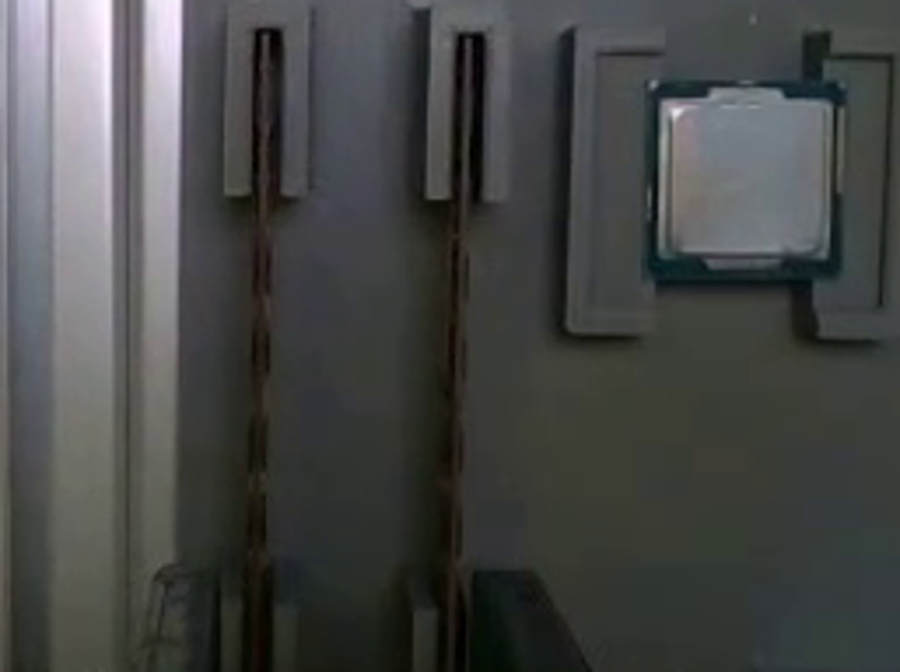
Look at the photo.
will need to grip the square processor chip, how wide is it
In cm, please. A rough figure will do.
3 cm
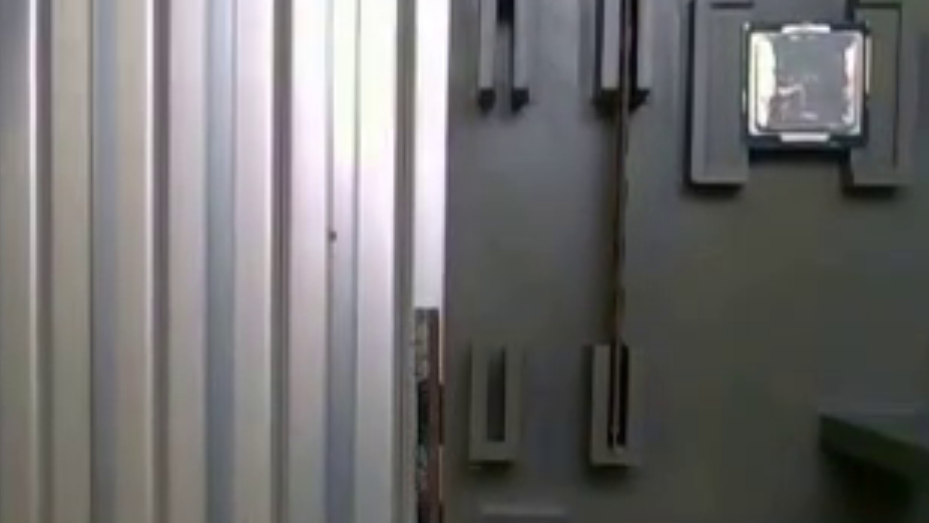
will need to grip the processor chip, how wide is it
In cm, please. A rough figure will do.
3 cm
